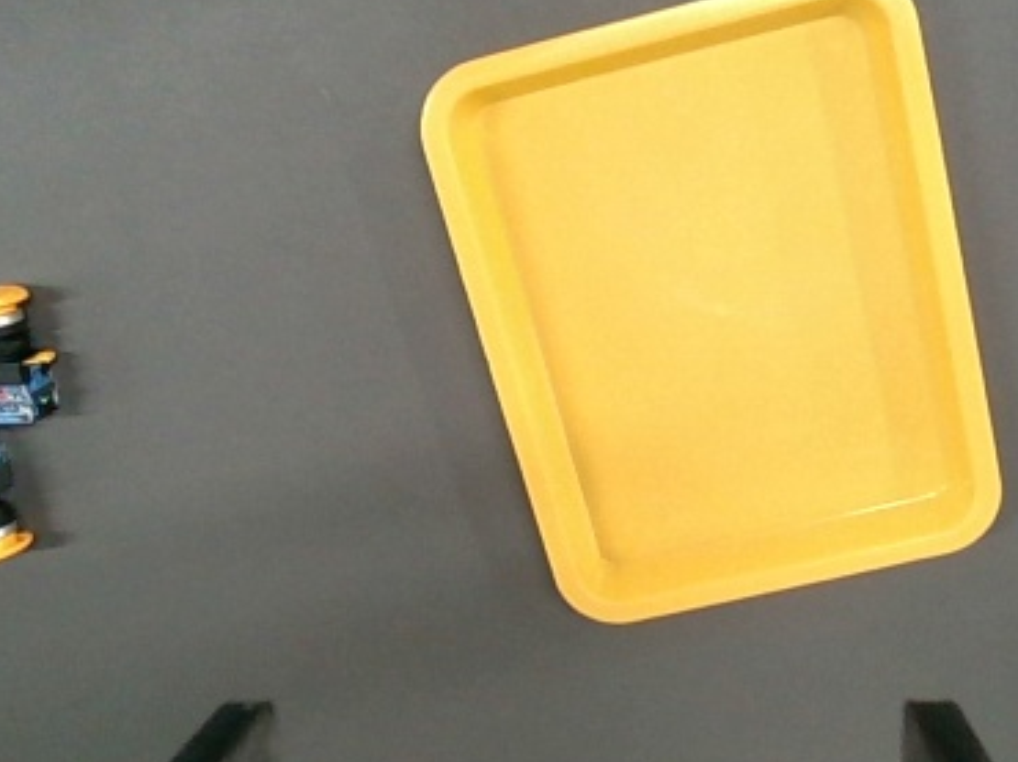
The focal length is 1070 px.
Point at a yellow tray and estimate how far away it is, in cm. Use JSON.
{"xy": [697, 196], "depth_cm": 59.9}
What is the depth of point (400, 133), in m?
0.597
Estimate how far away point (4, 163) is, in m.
0.609
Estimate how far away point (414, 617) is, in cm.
67.8
